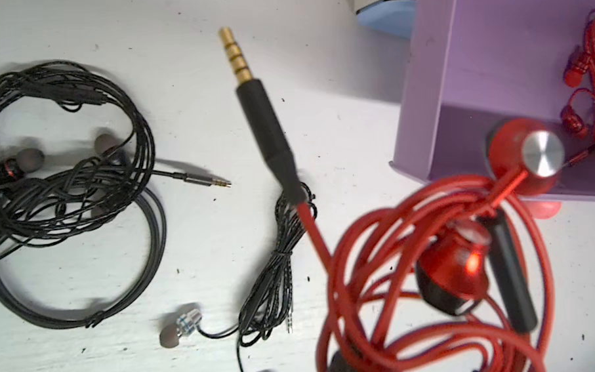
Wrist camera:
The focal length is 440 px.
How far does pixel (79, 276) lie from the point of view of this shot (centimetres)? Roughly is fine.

Close to 27 centimetres.

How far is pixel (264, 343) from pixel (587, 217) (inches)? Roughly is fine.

Around 13 inches.

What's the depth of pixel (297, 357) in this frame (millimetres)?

Somewhere near 322 millimetres.

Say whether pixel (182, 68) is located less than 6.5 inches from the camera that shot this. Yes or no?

no

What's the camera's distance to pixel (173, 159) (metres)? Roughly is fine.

Depth: 0.28 metres.

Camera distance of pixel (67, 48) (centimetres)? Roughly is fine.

Roughly 25 centimetres.

